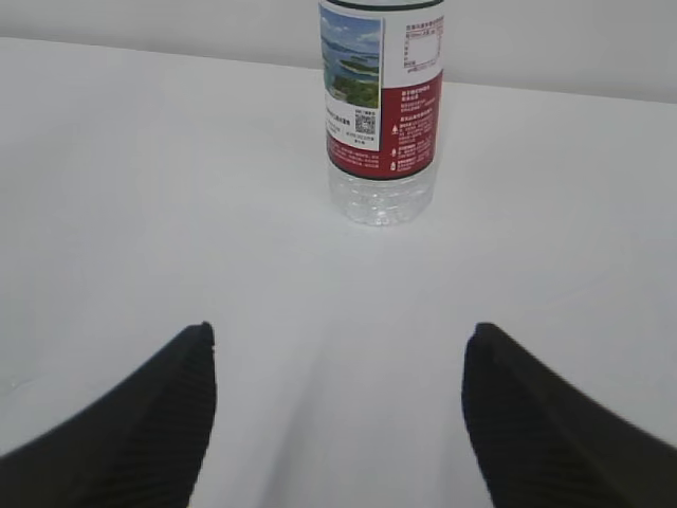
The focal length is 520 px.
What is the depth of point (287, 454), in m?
0.20
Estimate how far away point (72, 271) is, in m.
0.28
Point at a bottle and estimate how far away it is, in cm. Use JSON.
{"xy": [382, 44], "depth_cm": 23.4}
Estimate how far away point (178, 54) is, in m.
0.51
